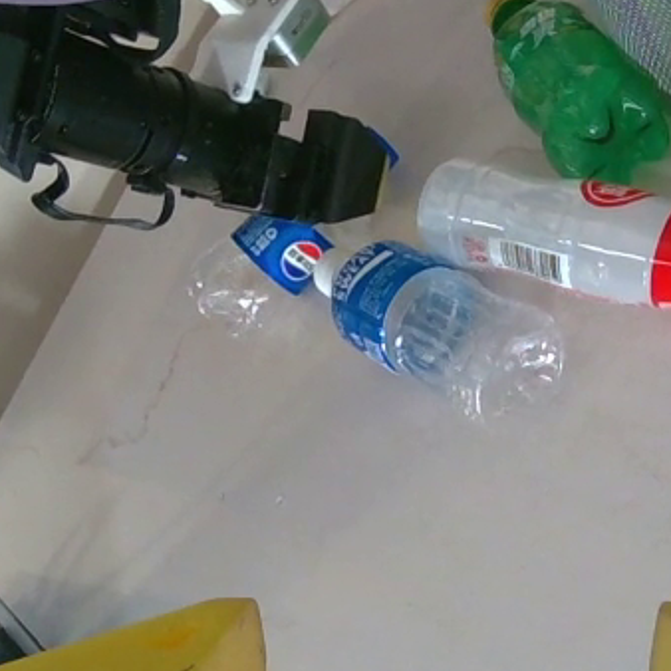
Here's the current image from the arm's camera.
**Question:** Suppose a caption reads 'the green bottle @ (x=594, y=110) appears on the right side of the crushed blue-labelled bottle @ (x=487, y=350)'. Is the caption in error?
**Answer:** No

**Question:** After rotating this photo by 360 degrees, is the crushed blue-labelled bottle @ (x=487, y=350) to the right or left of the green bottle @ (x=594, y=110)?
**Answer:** Left

